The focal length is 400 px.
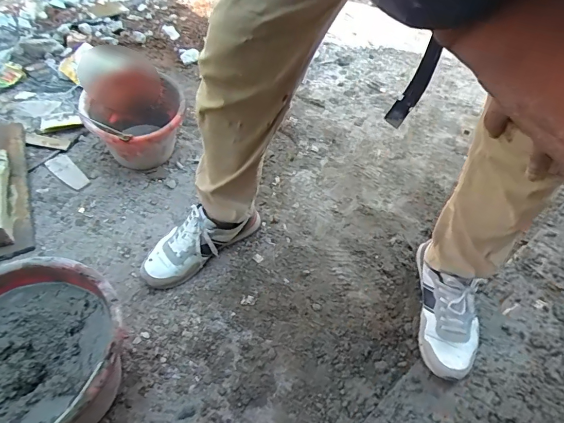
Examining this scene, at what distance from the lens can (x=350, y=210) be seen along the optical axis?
37.46 inches

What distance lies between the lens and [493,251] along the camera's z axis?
67.4cm

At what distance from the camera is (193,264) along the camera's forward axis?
81.4 cm

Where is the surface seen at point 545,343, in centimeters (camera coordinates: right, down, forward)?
(51.5, 25.9, 79.3)

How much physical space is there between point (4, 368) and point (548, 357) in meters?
0.940

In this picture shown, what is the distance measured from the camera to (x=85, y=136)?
1.093 meters

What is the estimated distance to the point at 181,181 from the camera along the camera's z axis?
998 mm

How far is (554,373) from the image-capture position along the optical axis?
0.749m

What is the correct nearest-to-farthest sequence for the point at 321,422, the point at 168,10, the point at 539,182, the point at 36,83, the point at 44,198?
the point at 539,182, the point at 321,422, the point at 44,198, the point at 36,83, the point at 168,10

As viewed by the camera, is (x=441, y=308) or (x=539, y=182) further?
(x=441, y=308)

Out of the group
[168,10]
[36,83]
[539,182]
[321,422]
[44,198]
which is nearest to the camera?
[539,182]

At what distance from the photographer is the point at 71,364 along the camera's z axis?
0.557 m

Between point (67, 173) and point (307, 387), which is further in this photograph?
point (67, 173)

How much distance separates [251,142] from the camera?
2.156 ft

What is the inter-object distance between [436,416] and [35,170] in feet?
3.485

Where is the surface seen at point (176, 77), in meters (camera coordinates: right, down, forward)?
(-0.339, -0.432, 1.280)

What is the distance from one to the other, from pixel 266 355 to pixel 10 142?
88.3cm

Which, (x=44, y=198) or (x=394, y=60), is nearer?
(x=44, y=198)

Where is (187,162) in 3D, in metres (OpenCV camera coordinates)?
(-0.246, -0.128, 1.034)

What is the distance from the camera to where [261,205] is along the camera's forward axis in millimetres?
963

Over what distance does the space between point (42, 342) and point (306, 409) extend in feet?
1.489

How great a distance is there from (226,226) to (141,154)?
311mm

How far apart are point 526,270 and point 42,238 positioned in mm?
1082
